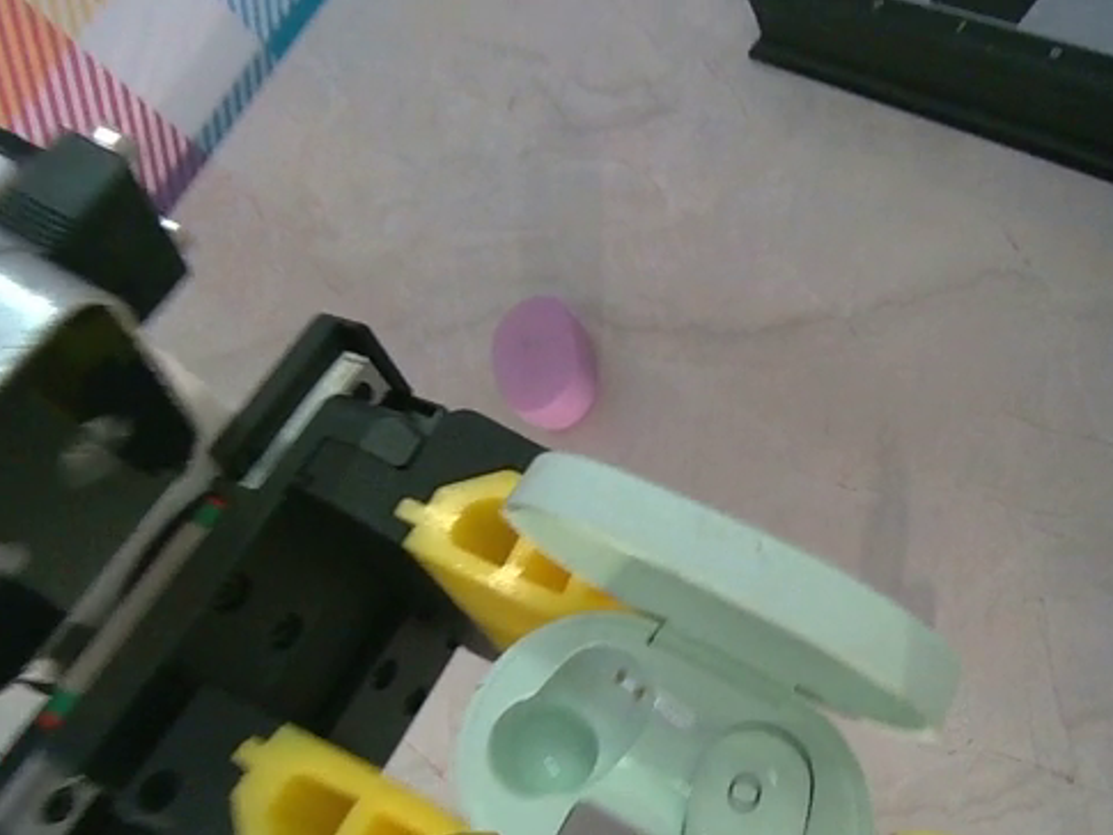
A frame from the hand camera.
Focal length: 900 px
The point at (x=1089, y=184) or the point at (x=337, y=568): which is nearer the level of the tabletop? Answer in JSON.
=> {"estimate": "point at (x=1089, y=184)"}
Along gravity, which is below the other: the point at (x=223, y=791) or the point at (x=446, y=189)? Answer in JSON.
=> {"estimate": "point at (x=446, y=189)"}
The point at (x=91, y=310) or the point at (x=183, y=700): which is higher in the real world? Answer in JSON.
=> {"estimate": "point at (x=91, y=310)"}
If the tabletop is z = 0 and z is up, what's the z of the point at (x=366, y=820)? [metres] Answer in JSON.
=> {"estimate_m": 0.208}
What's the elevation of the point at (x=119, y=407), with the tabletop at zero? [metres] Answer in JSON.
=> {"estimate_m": 0.251}
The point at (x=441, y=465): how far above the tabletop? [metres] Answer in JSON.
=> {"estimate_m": 0.204}
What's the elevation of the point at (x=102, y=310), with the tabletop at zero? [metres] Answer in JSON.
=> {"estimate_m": 0.262}
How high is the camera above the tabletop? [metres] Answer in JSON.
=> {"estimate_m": 0.310}
